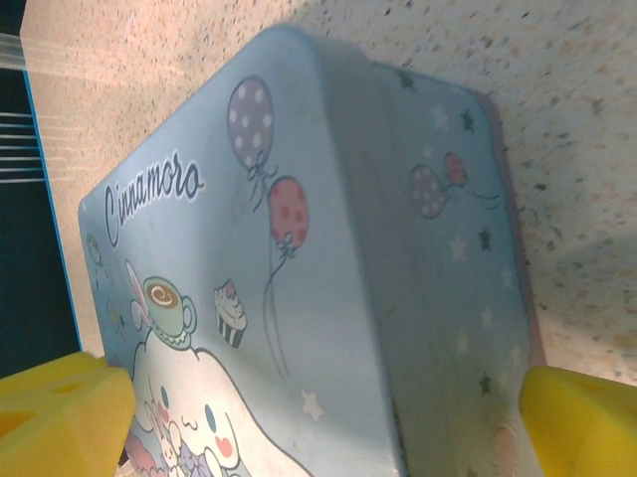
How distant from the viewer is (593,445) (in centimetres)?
7.0

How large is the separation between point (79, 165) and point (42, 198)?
27.8 cm

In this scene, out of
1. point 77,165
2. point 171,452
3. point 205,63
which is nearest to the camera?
point 171,452

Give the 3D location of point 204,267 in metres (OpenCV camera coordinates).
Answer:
(-0.029, 0.006, 0.097)

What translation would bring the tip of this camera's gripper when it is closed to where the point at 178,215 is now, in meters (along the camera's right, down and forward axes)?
(-0.039, -0.042, 0.010)

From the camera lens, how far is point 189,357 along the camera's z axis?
11.3 cm

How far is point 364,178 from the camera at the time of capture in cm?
6.4

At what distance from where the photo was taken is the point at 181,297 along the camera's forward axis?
0.11m

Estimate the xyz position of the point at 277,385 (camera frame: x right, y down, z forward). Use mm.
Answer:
(-9, 30, 82)

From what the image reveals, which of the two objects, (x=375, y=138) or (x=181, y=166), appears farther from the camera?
(x=181, y=166)

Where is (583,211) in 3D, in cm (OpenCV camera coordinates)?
(6.9, -0.8, 10.1)

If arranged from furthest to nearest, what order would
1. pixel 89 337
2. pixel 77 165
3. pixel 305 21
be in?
pixel 89 337 > pixel 77 165 > pixel 305 21

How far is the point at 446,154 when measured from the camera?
8.6 centimetres

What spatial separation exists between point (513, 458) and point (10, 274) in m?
0.76

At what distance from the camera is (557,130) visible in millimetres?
103

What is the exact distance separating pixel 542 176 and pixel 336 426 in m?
0.09

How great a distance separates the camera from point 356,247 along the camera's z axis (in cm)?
6.1

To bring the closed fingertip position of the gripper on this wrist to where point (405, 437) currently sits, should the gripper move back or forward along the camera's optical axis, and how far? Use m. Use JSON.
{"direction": "back", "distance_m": 0.031}

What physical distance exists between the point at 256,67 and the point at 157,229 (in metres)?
0.06

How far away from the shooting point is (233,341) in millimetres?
92

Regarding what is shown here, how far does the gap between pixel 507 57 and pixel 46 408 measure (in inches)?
5.44

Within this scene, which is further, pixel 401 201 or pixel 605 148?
pixel 605 148

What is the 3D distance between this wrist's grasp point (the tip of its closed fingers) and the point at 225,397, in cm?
2.8

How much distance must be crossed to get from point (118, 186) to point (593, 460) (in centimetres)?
14.8

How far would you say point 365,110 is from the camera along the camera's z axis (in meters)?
0.07

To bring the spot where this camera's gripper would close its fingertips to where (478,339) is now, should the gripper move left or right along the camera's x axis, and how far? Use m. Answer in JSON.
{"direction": "right", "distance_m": 0.033}

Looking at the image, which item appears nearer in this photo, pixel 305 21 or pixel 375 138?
pixel 375 138
